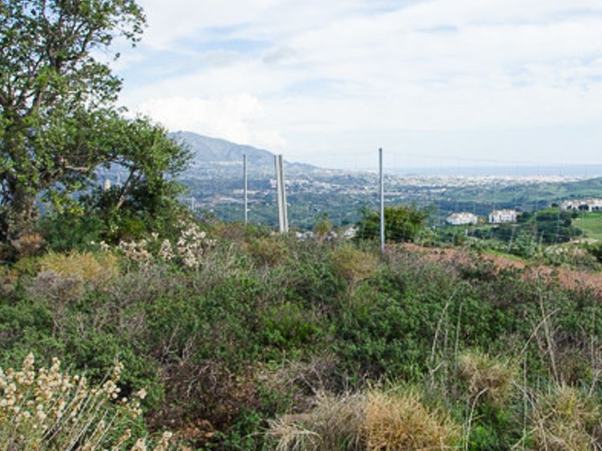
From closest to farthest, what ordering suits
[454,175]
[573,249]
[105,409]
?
1. [105,409]
2. [573,249]
3. [454,175]

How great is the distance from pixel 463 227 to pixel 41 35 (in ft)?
27.1

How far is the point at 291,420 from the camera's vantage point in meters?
4.09

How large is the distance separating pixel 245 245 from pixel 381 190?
2.51m

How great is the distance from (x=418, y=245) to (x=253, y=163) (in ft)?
20.5

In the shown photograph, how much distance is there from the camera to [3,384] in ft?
10.0

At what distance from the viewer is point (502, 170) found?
1273 cm

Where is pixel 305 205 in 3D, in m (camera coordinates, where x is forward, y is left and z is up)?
(16.09, -0.20, 0.54)

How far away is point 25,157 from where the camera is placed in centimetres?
1062

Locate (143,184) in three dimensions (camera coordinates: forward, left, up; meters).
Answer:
(12.22, 2.65, 0.79)

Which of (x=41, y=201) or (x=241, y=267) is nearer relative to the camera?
(x=241, y=267)

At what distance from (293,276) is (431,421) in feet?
15.2

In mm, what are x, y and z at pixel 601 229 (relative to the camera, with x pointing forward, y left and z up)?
(10809, -5116, -93)

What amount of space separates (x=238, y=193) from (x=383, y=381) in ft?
47.2

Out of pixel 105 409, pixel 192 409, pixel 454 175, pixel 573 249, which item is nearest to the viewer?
pixel 105 409

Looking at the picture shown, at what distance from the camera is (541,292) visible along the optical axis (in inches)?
279

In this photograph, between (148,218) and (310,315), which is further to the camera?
(148,218)

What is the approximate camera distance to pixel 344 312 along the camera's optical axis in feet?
21.9

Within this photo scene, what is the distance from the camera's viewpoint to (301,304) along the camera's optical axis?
725cm

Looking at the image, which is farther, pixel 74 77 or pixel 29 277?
pixel 74 77

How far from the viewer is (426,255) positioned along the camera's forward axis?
10196 millimetres

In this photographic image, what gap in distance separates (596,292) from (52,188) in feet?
27.2

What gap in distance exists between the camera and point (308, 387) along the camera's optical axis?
16.7ft
